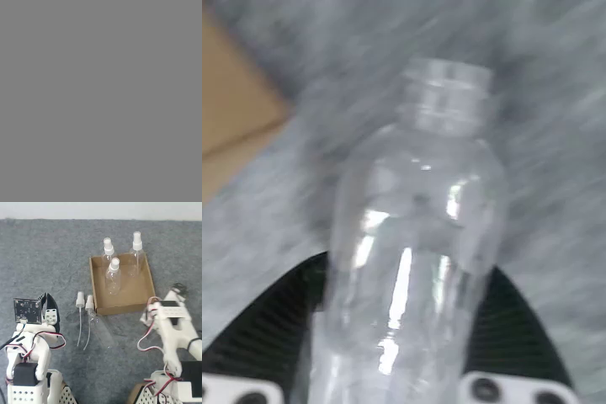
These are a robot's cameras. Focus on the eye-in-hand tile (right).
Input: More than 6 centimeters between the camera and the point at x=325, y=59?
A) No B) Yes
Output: B) Yes
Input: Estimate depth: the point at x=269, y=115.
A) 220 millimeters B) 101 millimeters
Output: B) 101 millimeters
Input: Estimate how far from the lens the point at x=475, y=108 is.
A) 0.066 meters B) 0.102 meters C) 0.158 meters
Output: B) 0.102 meters
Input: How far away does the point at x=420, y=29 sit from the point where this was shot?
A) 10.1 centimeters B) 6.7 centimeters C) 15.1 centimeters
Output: A) 10.1 centimeters
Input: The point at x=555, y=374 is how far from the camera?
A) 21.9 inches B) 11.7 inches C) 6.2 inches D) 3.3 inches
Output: D) 3.3 inches
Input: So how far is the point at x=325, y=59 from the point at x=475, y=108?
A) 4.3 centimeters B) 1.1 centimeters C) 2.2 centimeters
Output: A) 4.3 centimeters
